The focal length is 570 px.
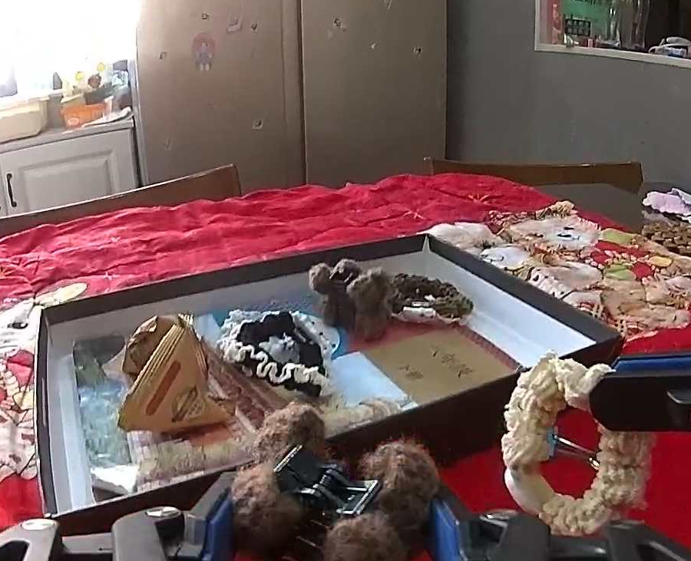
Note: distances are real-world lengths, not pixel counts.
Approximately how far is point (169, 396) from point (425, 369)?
159 mm

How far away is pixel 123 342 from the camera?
37.8 centimetres

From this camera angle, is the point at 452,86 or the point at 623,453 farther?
the point at 452,86

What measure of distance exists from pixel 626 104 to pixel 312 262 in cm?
107.3

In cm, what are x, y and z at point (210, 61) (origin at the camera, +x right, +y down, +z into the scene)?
(-35.4, -59.4, 143.0)

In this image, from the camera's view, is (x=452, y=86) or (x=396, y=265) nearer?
(x=396, y=265)

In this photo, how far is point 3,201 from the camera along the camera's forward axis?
1.630m

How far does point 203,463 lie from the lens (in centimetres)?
26.7

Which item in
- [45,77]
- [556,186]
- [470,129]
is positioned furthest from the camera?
[45,77]

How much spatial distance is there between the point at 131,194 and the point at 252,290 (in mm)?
547

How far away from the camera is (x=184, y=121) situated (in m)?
1.458

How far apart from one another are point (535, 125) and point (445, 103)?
343 millimetres

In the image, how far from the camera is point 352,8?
1.516 meters

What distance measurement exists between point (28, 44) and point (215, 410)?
2.215 m

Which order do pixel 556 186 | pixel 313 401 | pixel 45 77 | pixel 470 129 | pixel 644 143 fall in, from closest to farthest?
1. pixel 313 401
2. pixel 556 186
3. pixel 644 143
4. pixel 470 129
5. pixel 45 77

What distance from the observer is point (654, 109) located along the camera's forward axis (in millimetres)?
1103

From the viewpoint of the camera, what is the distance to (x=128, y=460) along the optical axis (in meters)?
0.267

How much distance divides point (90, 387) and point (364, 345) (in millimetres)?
181

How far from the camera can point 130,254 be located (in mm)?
567

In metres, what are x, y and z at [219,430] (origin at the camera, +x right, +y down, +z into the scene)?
(-0.068, 0.080, 0.294)

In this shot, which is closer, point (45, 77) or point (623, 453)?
point (623, 453)

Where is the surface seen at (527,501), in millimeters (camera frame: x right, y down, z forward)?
(70, 82, 196)

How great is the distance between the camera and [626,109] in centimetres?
117.7
